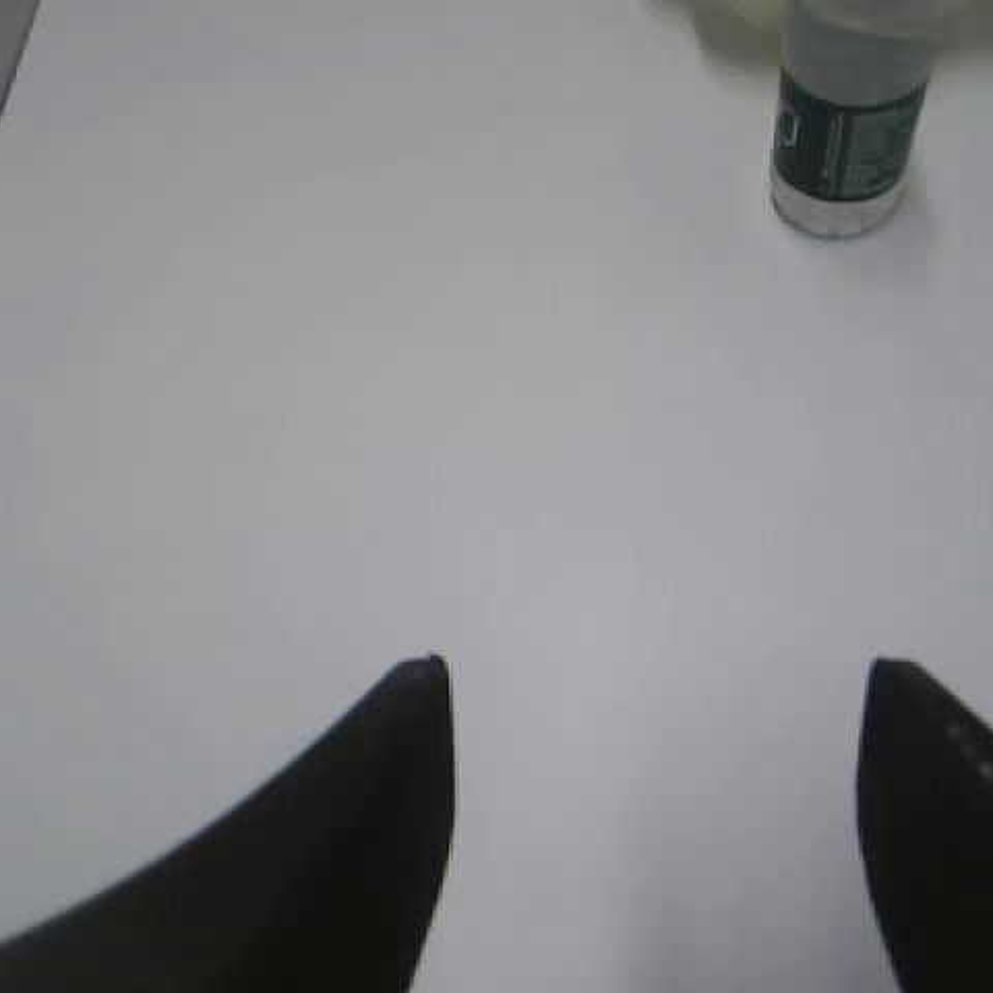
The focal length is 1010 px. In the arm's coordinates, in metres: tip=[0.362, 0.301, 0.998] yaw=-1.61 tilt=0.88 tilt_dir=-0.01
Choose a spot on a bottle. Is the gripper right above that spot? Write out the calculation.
Bottle: pixel (857, 56)
Going straight down, the gripper lands at: (658, 921)
Gap right in the image ≈ 0.074 m
Gap up in the image ≈ 0.277 m
Image right, in the arm's axes = (cos(yaw), sin(yaw)) = (cos(-1.61), sin(-1.61)) = (-0.039, -0.999)
Image up, in the arm's axes = (-sin(yaw), cos(yaw)) = (0.999, -0.039)
Move = gap right · image right + gap up · image up = 0.074 · (-0.039, -0.999) + 0.277 · (0.999, -0.039) = (0.274, -0.085) m
New position = tip + move = (0.362, 0.301) + (0.274, -0.085) = (0.636, 0.216) m
Distance to move = √(0.274² + (-0.085)²) = 0.287 m
Lined up (within 0.02 m)? 0.287 ≥ 0.02, so no
